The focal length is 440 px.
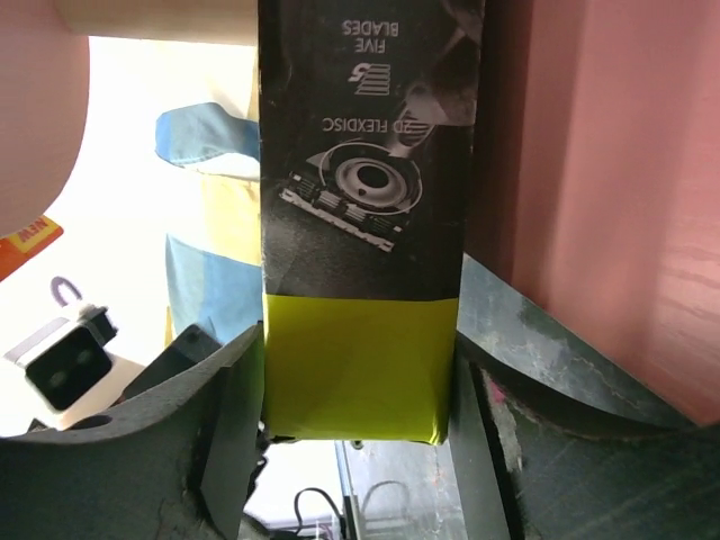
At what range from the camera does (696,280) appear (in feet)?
0.21

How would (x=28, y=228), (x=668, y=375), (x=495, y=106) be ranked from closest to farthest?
1. (x=668, y=375)
2. (x=495, y=106)
3. (x=28, y=228)

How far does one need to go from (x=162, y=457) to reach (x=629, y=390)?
112 millimetres

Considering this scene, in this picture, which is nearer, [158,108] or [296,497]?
[158,108]

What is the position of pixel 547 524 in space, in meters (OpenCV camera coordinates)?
(0.030, 0.040, 0.069)

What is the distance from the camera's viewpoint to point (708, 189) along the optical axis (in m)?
0.06

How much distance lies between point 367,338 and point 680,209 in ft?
0.24

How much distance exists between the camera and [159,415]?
0.07m

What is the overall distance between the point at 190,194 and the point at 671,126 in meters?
0.55

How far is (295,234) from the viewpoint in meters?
0.11

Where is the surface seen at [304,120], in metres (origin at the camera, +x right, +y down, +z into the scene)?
(-0.013, -0.035, 0.104)

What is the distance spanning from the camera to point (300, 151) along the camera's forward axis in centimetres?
10.5

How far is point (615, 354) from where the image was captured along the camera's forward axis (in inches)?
3.20

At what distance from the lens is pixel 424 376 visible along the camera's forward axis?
4.65 inches

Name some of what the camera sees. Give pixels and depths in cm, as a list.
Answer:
- black box (366,169): 10.6 cm

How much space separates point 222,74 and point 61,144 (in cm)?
34.6

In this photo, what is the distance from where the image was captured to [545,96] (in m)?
0.10

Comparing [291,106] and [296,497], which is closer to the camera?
[291,106]
